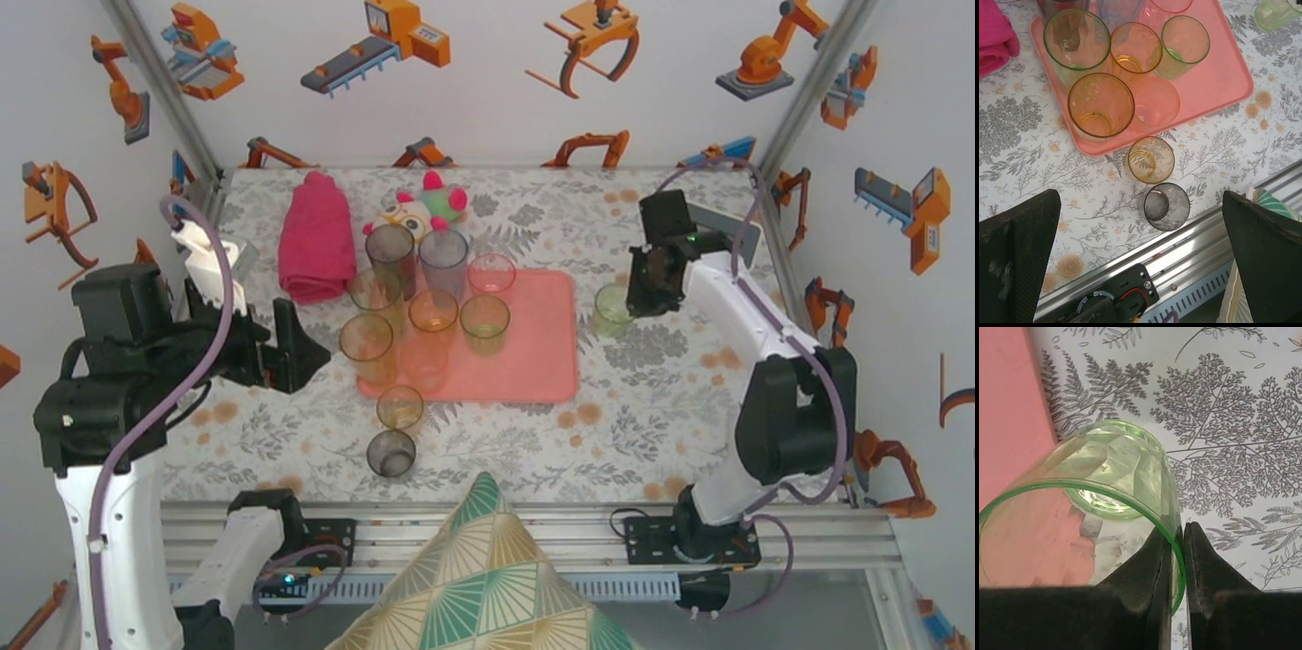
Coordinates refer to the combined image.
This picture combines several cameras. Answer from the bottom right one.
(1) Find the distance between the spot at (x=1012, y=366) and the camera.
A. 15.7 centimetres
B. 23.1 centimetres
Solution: B. 23.1 centimetres
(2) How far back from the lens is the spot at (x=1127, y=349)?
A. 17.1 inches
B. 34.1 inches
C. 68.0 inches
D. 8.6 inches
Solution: D. 8.6 inches
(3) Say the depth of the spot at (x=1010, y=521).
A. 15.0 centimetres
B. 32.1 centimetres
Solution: A. 15.0 centimetres
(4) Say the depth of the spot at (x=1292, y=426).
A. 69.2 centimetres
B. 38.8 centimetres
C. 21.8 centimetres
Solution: C. 21.8 centimetres
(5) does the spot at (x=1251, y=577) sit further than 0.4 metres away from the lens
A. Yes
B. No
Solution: B. No
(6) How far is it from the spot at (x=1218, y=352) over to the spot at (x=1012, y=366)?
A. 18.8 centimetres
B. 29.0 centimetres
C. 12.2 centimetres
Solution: C. 12.2 centimetres
